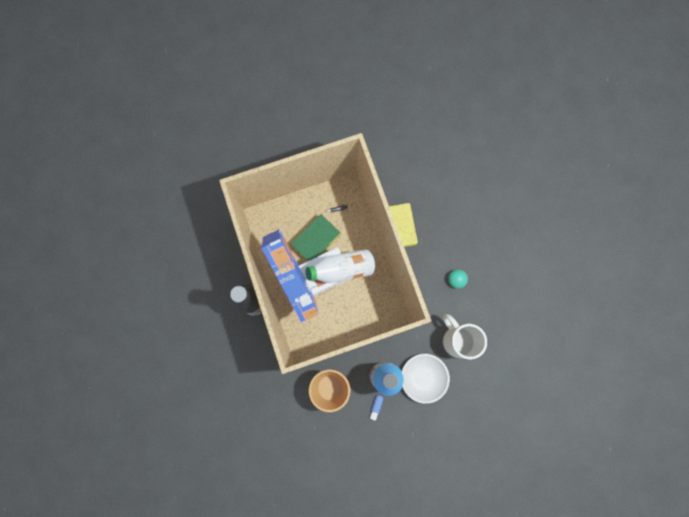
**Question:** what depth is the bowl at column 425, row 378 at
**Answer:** Approximately 1.25 metres

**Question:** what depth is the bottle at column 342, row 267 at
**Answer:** Approximately 1.15 metres

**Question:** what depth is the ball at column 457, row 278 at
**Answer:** Approximately 1.25 metres

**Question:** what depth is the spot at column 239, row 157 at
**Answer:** Approximately 1.34 metres

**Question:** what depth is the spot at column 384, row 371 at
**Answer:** Approximately 1.11 metres

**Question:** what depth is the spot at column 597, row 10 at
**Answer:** Approximately 1.40 metres

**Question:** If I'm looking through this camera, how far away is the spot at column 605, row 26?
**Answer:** Approximately 1.40 metres

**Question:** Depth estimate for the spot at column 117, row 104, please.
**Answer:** Approximately 1.36 metres

